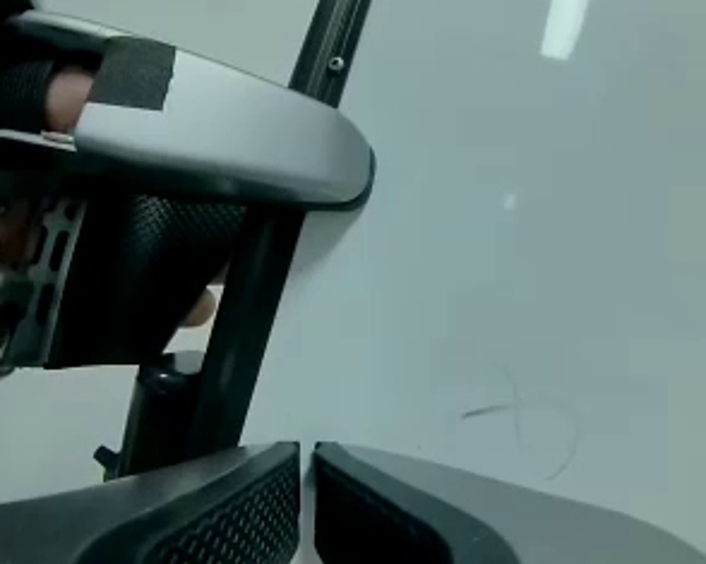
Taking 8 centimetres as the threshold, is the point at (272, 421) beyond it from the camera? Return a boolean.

true

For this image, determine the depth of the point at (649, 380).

approximately 8.5 centimetres

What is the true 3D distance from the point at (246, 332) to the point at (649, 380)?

approximately 12.2 centimetres

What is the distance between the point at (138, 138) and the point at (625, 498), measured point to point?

approximately 15.8 centimetres

